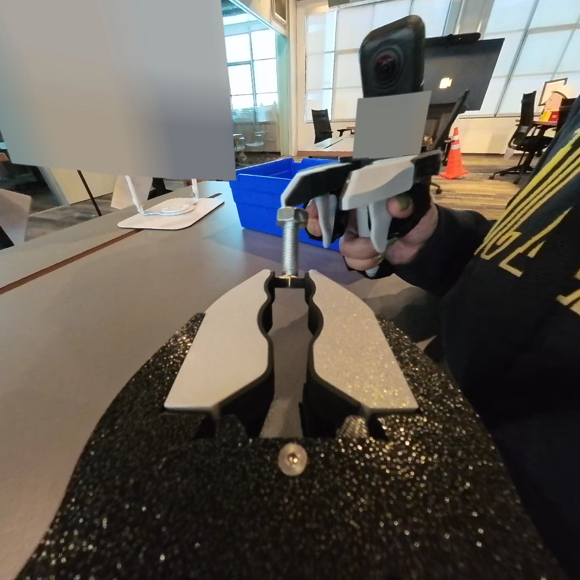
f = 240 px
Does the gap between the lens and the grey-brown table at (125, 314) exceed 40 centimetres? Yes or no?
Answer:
no
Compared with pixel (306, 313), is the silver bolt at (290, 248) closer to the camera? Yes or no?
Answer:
yes
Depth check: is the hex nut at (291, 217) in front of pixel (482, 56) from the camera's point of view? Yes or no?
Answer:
yes
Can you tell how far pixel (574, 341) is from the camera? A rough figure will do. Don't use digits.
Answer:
eleven centimetres
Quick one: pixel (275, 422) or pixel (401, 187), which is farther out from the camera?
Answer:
pixel (275, 422)
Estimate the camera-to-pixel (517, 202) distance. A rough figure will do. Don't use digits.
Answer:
nineteen centimetres
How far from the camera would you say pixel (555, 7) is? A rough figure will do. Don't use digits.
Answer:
four hundred thirteen centimetres
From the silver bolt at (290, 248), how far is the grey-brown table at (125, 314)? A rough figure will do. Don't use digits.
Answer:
twenty-five centimetres
